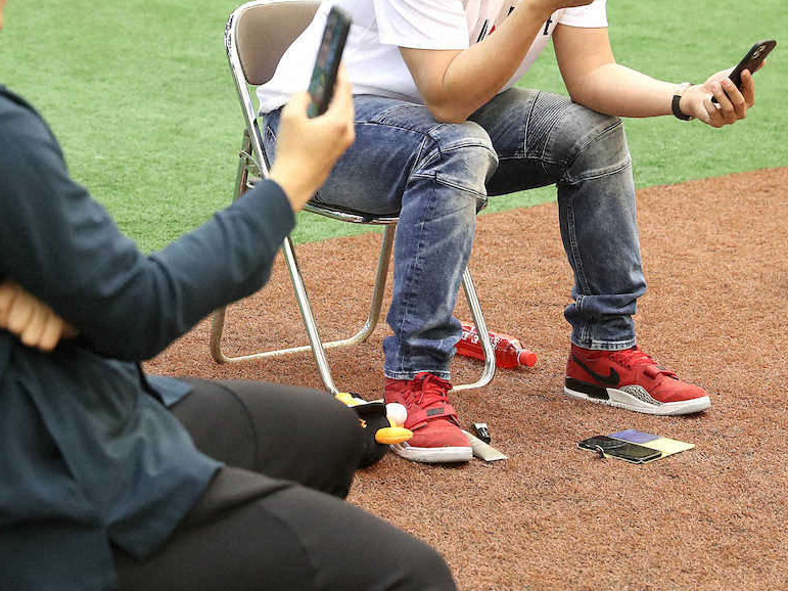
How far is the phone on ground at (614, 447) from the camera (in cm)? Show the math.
Opposite edges: (584, 439), (655, 460)
True size ≈ 17.1 cm
Size in pixels = √((655 - 584)² + (460 - 439)²) = 74 px
Focal length ≈ 1470 px
Depth = focal length × true size / size in pixels = 1470 × 17.1 / 74 = 339.7 cm
